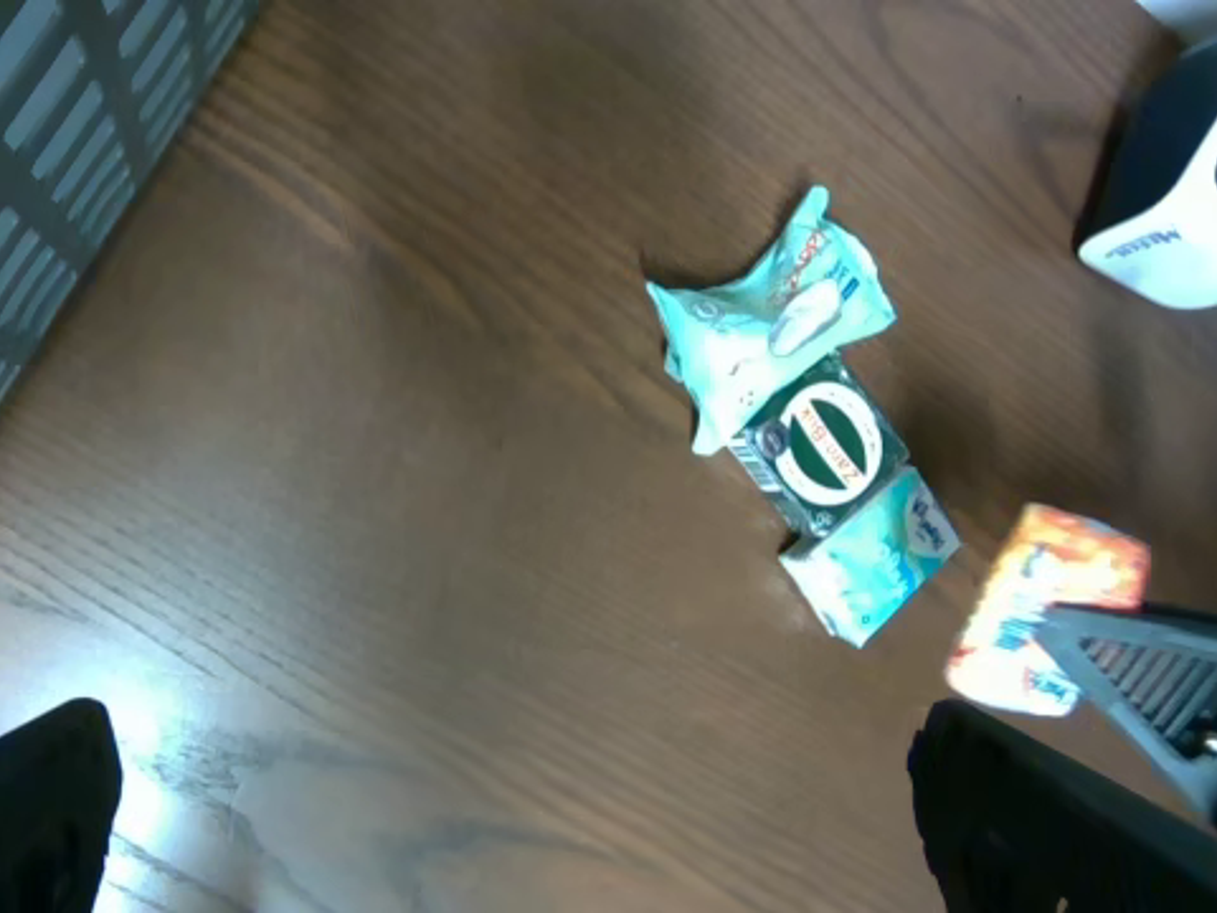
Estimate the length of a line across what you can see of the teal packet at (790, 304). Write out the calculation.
Actual size ≈ 10.7 cm
Edge pixels: (670, 374), (872, 257)
Size in pixels = √((872 − 670)² + (374 − 257)²) = 233 px
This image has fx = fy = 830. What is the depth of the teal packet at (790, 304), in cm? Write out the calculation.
Depth = focal length × actual size / size in pixels = 830 × 10.7 / 233 = 38.1 cm
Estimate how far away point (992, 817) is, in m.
0.075
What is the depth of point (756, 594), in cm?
39.4
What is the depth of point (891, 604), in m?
0.373
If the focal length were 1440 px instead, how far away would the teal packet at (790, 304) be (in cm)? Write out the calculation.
Depth = focal length × actual size / size in pixels = 1440 × 10.7 / 233 = 66.1 cm
